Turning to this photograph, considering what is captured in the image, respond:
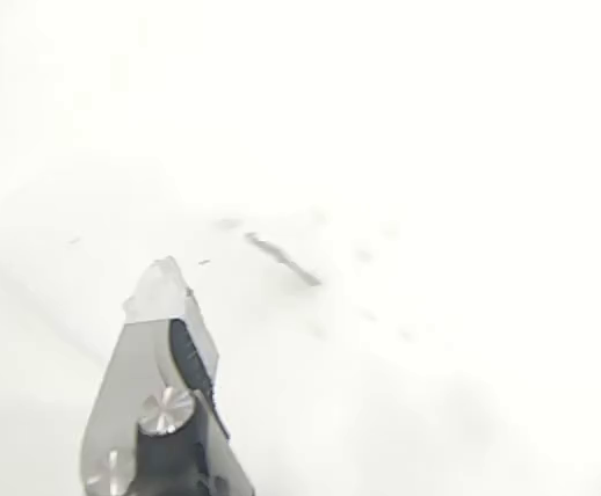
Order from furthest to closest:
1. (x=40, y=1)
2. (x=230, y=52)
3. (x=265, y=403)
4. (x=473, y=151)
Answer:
(x=40, y=1) → (x=230, y=52) → (x=473, y=151) → (x=265, y=403)

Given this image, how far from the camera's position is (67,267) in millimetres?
280

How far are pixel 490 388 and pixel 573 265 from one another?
71 mm

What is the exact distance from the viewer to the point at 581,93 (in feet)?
0.95

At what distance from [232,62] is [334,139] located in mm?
95

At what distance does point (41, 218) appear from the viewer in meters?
0.30

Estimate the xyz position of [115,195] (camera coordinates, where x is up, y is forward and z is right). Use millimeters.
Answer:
(28, 300, -91)

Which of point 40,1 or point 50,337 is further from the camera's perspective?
point 40,1

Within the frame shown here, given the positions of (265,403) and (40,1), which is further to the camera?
(40,1)

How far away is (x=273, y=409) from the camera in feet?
0.73

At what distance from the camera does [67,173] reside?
315 mm

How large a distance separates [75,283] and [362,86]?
0.18 meters

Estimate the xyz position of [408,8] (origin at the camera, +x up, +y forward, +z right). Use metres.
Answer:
(0.160, 0.354, 0.070)

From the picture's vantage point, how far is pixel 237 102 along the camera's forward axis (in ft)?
1.07

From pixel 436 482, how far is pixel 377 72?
8.97 inches

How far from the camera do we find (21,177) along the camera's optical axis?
31.9cm

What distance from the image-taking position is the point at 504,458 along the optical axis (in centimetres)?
19.5
